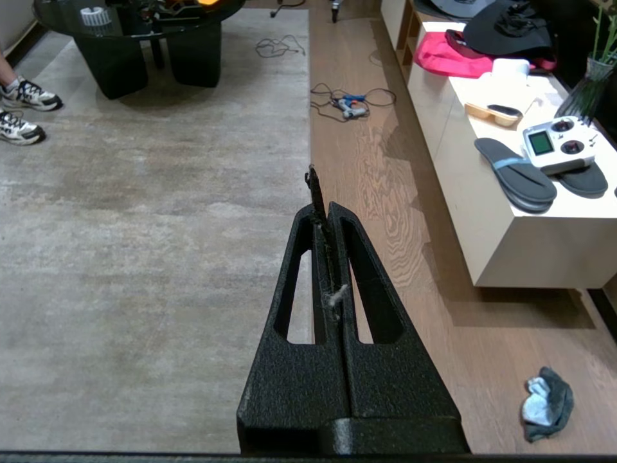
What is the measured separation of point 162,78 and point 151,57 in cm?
21.1

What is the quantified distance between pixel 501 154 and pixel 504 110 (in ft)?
0.654

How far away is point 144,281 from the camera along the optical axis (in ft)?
4.286

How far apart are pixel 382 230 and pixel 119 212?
0.964 meters

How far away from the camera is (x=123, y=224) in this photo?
1.465 m

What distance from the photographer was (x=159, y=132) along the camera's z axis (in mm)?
1840

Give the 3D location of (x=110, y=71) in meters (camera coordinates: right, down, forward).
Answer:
(-0.921, -0.746, 1.897)

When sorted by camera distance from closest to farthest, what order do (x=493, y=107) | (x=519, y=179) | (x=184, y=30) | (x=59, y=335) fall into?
(x=519, y=179)
(x=59, y=335)
(x=493, y=107)
(x=184, y=30)

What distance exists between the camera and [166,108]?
196.7cm

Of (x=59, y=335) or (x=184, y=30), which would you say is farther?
(x=184, y=30)

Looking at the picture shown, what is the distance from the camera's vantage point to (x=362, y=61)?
2392 millimetres

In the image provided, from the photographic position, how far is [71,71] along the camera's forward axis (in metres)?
2.168

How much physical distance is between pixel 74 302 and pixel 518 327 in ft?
4.438

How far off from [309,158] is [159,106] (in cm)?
81.1

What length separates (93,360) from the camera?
1.123 metres

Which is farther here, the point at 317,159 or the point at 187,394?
the point at 317,159

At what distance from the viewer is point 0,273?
1.293 metres

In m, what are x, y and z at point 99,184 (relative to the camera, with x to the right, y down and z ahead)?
(-0.820, -0.185, 1.596)

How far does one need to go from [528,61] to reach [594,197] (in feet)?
2.159

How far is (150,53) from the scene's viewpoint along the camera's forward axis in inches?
89.26

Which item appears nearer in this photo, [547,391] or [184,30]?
[547,391]

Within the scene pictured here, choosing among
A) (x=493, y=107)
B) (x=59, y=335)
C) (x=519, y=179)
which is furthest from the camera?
(x=493, y=107)

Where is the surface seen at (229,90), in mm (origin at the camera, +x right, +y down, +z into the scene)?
(-401, -710, 2099)
